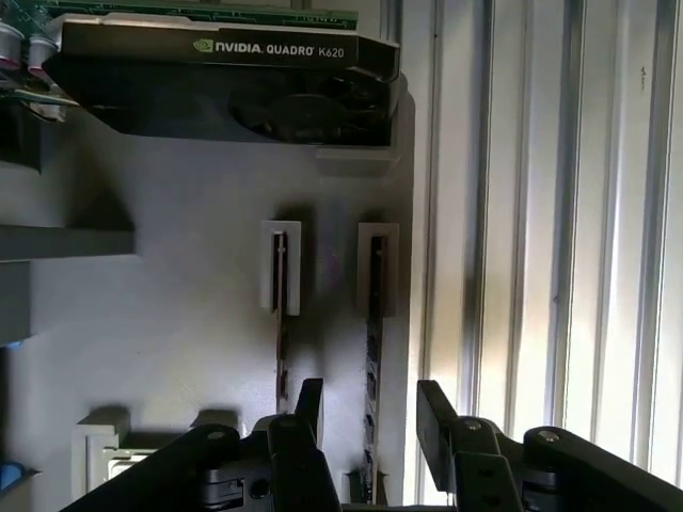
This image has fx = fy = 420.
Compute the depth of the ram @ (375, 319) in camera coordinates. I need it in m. I'd say 0.167 m.
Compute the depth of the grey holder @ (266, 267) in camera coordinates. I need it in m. I'd say 0.155 m.
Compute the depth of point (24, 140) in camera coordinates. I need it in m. I'd say 0.167 m.
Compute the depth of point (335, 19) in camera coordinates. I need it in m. I'd say 0.103 m.
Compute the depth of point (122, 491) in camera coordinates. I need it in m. I'd say 0.081 m.
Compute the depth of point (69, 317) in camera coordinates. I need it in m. I'd say 0.176 m.
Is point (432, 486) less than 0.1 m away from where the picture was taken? nope
